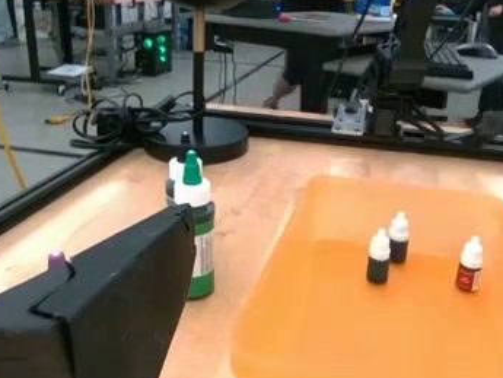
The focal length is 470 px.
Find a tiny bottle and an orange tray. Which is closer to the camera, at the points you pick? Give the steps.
Tiny bottle: pixel (376, 266), depth ≈ 40.5 cm
Orange tray: pixel (334, 330), depth ≈ 35.5 cm
Comparison: 35.5 < 40.5
Closer: orange tray
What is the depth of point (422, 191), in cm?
45.0
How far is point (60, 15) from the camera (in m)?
4.171
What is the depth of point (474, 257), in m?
0.399
